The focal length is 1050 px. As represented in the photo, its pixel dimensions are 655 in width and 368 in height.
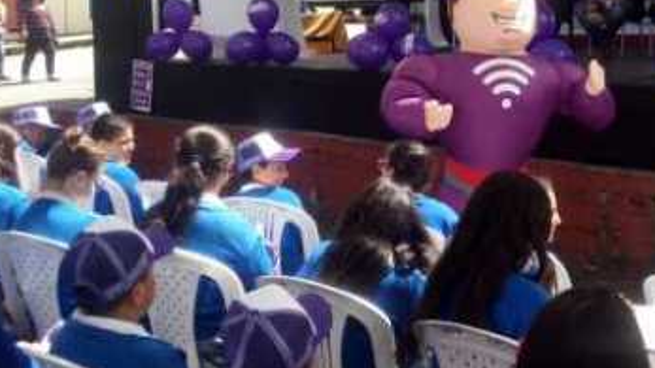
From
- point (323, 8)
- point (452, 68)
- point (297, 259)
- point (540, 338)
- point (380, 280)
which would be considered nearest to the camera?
point (540, 338)

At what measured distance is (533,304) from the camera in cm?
264

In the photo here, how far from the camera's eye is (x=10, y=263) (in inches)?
143

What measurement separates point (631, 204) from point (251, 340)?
151 inches

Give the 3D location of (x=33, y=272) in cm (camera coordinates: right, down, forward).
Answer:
(-95, 29, 347)

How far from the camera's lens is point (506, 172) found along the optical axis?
2884 millimetres

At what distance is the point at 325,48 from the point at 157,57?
13.2 feet

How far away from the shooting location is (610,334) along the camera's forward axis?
5.68 feet

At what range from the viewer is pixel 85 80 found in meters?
14.5

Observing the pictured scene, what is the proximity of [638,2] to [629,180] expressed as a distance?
3.22 meters

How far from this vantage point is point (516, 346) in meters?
2.36

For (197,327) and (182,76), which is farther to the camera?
(182,76)

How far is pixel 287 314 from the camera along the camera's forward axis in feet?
6.85

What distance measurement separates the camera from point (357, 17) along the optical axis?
16.3 m

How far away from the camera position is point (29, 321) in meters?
3.80

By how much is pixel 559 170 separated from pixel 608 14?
105 inches

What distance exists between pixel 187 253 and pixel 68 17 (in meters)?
17.9

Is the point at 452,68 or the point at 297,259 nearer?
the point at 297,259

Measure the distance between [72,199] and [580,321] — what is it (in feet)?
8.10

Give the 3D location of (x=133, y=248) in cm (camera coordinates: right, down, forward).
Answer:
(-45, 15, 249)

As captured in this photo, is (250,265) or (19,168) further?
(19,168)

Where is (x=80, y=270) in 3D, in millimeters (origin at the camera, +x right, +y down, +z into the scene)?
(-560, 196, 2429)

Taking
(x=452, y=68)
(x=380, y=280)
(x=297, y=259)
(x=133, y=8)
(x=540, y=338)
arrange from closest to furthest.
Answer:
(x=540, y=338) < (x=380, y=280) < (x=297, y=259) < (x=452, y=68) < (x=133, y=8)
